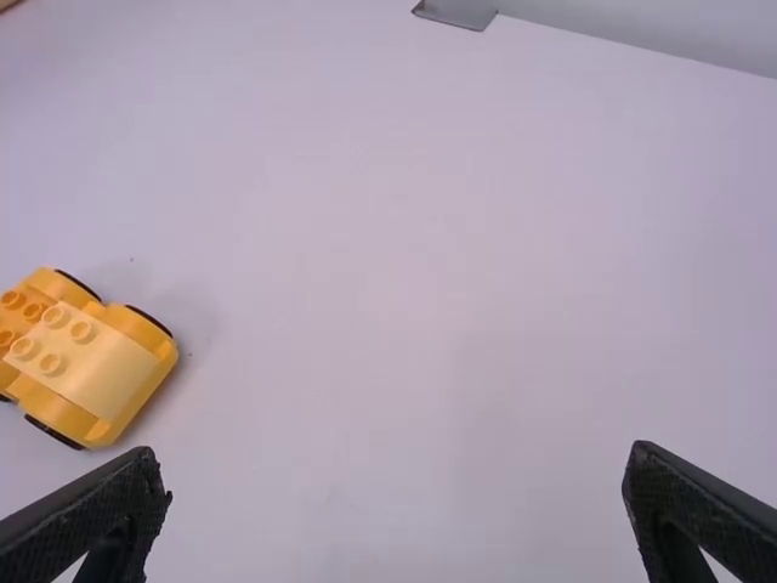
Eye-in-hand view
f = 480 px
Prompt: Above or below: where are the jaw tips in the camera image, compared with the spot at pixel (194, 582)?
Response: above

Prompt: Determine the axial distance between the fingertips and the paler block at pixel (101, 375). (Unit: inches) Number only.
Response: 3.4

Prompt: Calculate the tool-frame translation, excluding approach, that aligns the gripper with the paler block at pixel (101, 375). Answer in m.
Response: left by 0.117, down by 0.038

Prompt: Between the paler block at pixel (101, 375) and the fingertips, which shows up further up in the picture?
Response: the paler block at pixel (101, 375)

